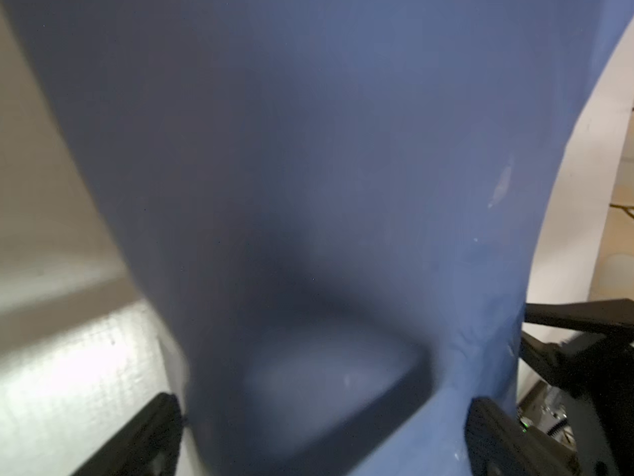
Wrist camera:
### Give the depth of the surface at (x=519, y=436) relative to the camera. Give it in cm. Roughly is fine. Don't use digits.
eight centimetres

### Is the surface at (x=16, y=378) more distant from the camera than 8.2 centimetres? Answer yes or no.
yes

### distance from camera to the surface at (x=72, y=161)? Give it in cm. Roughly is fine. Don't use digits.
ten centimetres

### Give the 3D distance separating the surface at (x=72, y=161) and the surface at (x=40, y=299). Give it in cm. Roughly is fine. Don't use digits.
four centimetres

